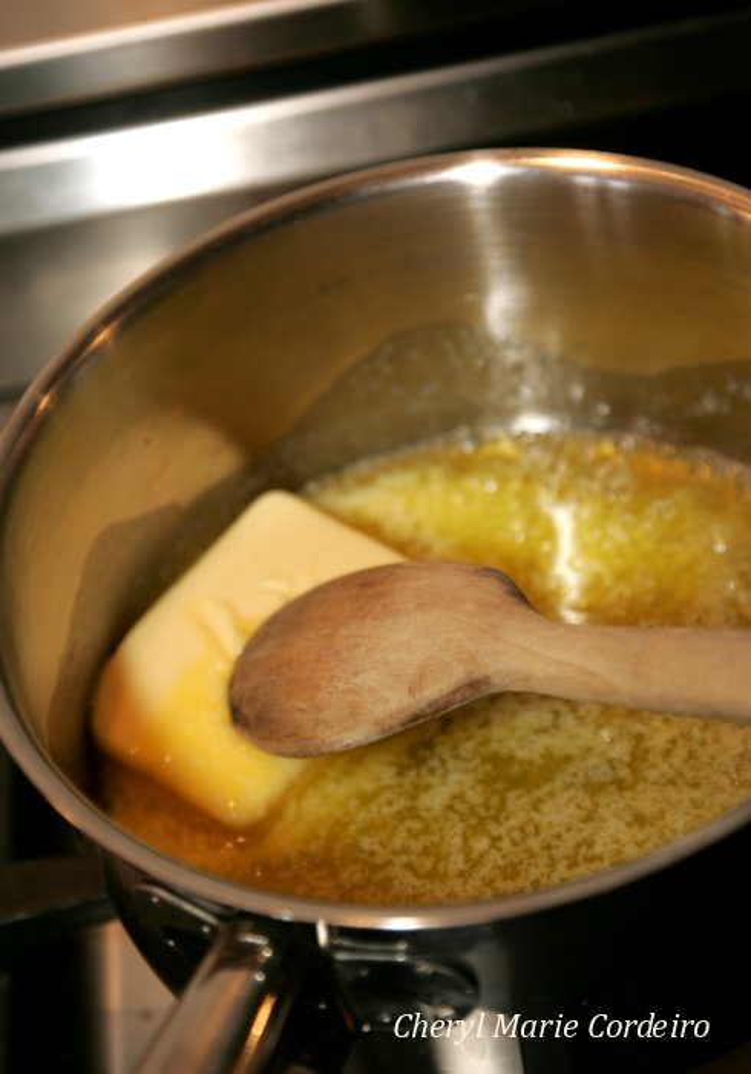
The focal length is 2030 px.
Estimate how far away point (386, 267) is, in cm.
41.9
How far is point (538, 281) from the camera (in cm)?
42.4
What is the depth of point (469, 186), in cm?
40.5
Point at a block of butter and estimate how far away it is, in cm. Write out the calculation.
Position in the image: (206, 650)
Endpoints: (157, 779), (298, 497)
Apparent size = √((298 − 157)² + (779 − 497)²) = 315 px
Real size ≈ 6.3 cm
Distance from the camera = focal length × real size ÷ apparent size = 2030 × 6.3 ÷ 315 = 40.6 cm
